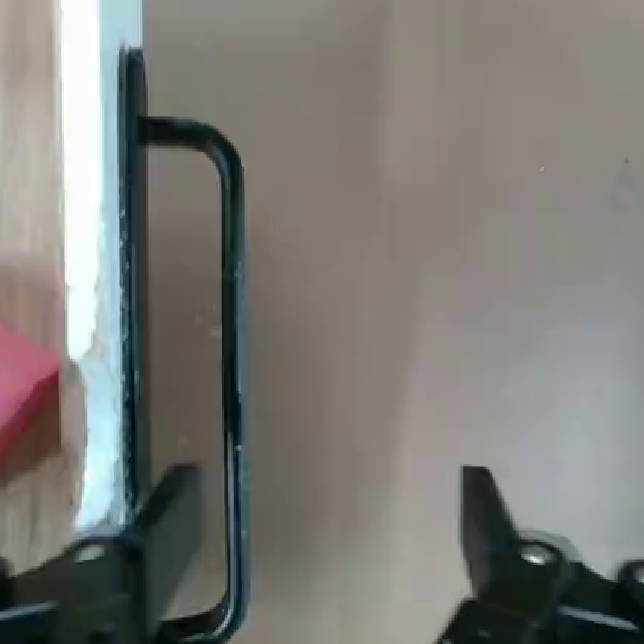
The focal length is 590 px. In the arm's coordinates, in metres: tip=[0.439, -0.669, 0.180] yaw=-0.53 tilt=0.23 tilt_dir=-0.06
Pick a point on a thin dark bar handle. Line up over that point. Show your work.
Thin dark bar handle: at (207, 629)
Spot straight below the gripper: (291, 379)
Gap right in the picture ≈ -0.034 m
Gap up in the picture ≈ -0.037 m
Picture right, in the arm's axes = (cos(yaw), sin(yaw)) = (cos(-0.53), sin(-0.53)) = (0.863, -0.506)
Picture up, in the arm's axes = (-sin(yaw), cos(yaw)) = (0.506, 0.863)
Move = gap right * picture right + gap up * picture up = -0.034 * (0.863, -0.506) + (-0.037) * (0.506, 0.863) = (-0.048, -0.015) m
Target = tip + move = (0.439, -0.669) + (-0.048, -0.015) = (0.391, -0.684) m
Length of the move = sqrt((-0.048)^2 + (-0.015)^2) = 0.050 m
Lined up already (within 0.02 m)? 0.050 >= 0.02, so no
